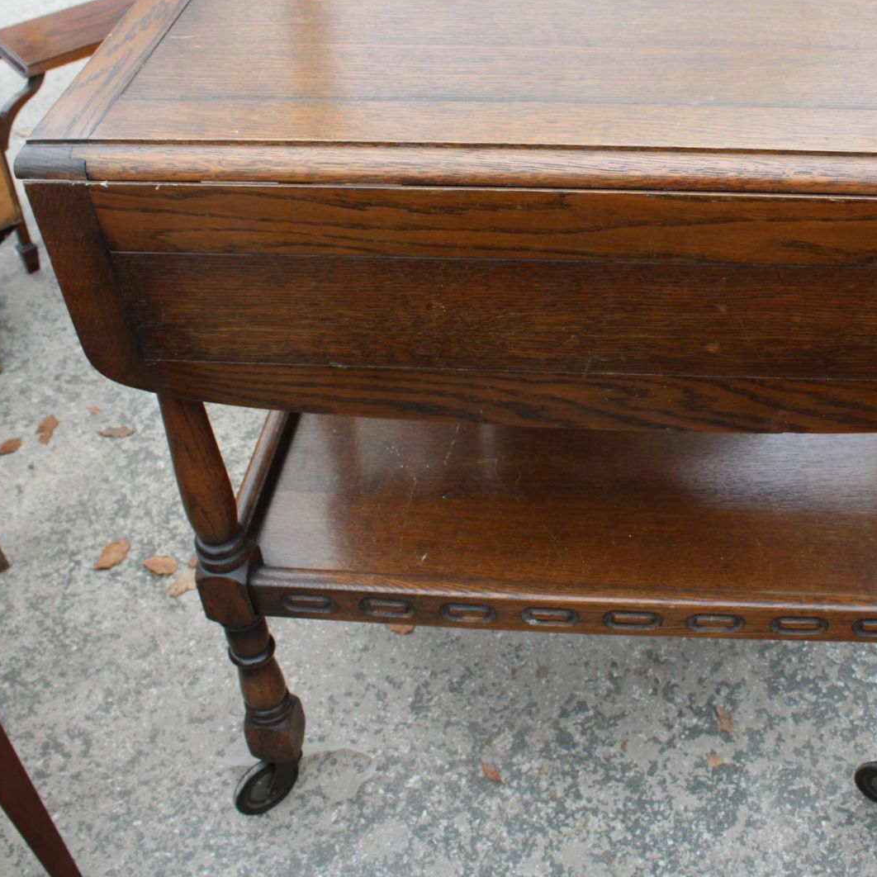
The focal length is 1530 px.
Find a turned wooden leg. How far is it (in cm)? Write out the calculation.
Pixel: (234, 604)
Edge pixels: (177, 399), (282, 798)
Size in the image = sqrt((282 - 177)**2 + (798 - 399)**2) = 413 px
Actual size ~ 30.1 cm
Depth = focal length * actual size / size in the image = 1530 * 30.1 / 413 = 111.5 cm
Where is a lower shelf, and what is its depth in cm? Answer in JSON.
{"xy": [604, 528], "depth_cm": 116.2}
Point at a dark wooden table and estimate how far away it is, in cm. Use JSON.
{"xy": [604, 266], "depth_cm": 93.1}
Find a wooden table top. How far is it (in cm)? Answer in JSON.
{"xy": [613, 52], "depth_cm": 102.9}
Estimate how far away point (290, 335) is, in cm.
97.1
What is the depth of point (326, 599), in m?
1.12
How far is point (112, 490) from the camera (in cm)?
150.7
